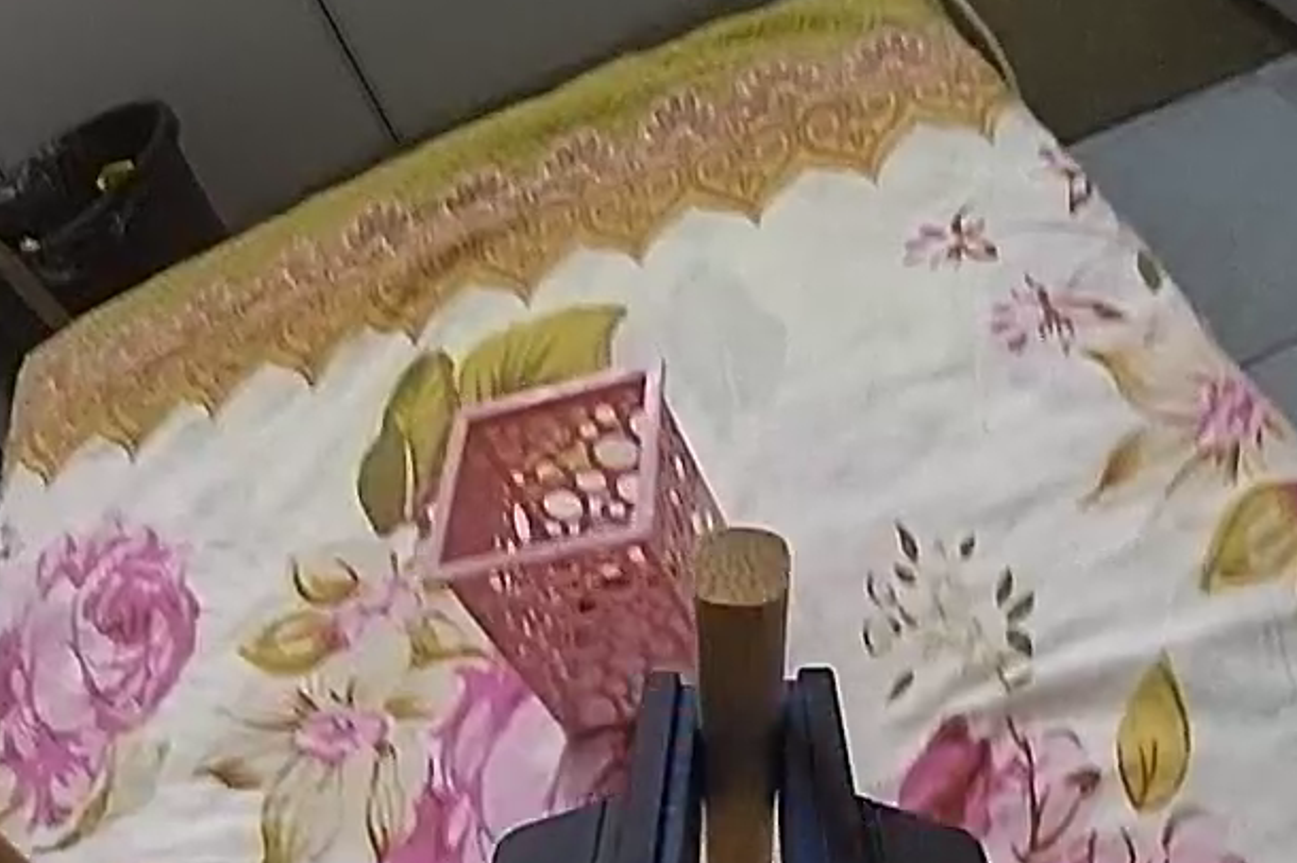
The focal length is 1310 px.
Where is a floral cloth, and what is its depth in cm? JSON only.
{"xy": [1110, 636], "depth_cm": 41.6}
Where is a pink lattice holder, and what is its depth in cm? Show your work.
Pixel: (604, 606)
Opposite edges: (464, 603), (709, 494)
Size in pixels = √((709 - 464)² + (603 - 494)²) = 268 px
Physical size ≈ 8.9 cm
Distance from the camera = focal length · physical size / size in pixels = 1310 · 8.9 / 268 = 43.5 cm
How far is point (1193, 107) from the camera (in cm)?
111.0
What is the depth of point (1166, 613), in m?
0.414
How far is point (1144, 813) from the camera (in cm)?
37.0
